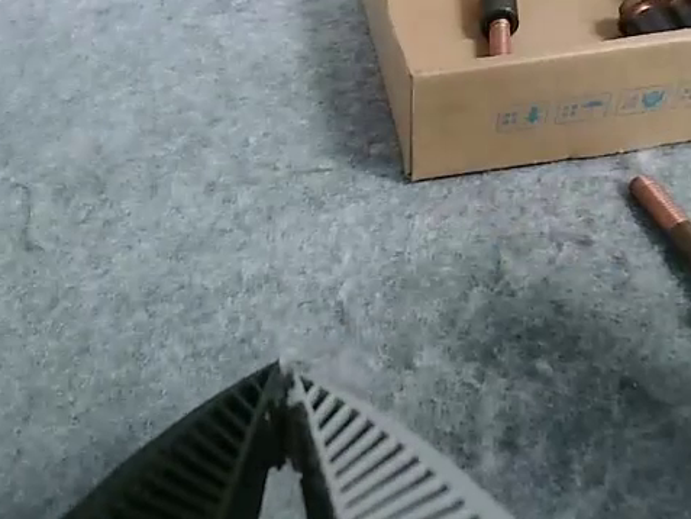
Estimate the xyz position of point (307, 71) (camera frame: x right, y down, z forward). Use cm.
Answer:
(-1.9, -9.3, 32.5)

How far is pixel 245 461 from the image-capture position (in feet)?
0.331

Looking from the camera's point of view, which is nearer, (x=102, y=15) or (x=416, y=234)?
(x=416, y=234)

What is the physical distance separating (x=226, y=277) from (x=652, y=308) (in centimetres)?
15.1

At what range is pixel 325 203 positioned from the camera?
0.267 m

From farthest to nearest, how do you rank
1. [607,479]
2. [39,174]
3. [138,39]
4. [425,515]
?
[138,39] → [39,174] → [607,479] → [425,515]

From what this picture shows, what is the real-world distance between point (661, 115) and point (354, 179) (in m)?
0.120

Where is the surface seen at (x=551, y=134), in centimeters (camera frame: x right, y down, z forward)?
(7.9, -4.8, 25.4)

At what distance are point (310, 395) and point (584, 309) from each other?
0.136 metres

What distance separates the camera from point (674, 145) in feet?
0.880

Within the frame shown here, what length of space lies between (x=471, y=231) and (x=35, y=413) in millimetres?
169

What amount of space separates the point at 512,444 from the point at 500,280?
6.1cm

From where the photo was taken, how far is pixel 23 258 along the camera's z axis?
26.4cm

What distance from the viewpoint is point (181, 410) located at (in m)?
0.214

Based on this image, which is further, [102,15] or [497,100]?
[102,15]

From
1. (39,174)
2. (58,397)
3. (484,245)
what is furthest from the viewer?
(39,174)

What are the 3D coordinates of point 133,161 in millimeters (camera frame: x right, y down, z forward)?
(-96, -44, 295)

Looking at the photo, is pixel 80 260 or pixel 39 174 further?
pixel 39 174

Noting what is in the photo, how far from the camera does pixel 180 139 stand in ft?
0.992

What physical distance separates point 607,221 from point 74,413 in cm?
20.3

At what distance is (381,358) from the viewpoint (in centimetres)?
21.9

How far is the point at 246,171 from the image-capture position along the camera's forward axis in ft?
0.931

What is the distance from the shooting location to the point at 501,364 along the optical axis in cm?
21.4
